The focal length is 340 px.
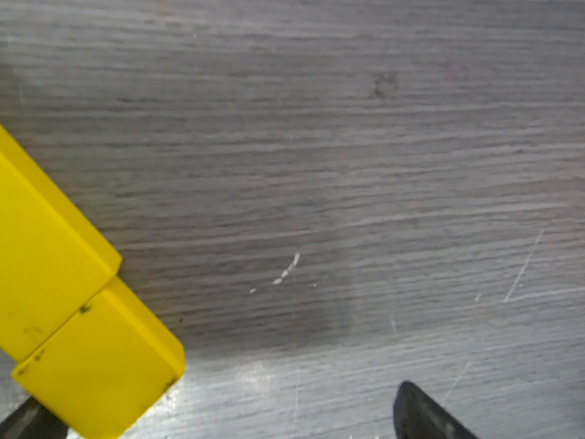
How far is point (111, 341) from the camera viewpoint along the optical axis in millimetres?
76

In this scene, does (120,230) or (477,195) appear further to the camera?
(477,195)

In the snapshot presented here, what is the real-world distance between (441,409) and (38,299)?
0.10 meters

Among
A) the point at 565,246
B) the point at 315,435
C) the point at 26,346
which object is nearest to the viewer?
the point at 26,346

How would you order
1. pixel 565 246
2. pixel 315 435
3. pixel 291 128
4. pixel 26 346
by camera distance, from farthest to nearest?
pixel 565 246
pixel 315 435
pixel 291 128
pixel 26 346

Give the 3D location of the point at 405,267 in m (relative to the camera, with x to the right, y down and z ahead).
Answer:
(0.036, 0.015, 0.121)

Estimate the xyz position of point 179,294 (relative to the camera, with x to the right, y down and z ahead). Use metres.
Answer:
(-0.034, 0.020, 0.095)

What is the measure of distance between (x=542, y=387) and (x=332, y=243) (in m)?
0.11

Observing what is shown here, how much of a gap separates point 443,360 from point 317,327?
5.1cm

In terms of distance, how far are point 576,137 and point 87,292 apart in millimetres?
164

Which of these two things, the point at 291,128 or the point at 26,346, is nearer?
the point at 26,346

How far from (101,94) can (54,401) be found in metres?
0.07

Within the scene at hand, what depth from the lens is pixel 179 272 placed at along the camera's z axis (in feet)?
0.31

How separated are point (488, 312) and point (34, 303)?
0.474ft

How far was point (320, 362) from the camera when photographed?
0.12m

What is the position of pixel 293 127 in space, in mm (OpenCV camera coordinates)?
(-1, -25, 98)

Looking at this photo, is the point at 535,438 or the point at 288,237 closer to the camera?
the point at 288,237

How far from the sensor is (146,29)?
8.0 centimetres

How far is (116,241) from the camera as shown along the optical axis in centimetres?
8.6

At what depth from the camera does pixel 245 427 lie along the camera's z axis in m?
0.11

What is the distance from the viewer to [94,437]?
0.258 ft

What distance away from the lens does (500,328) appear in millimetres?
139

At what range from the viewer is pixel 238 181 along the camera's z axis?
95 millimetres
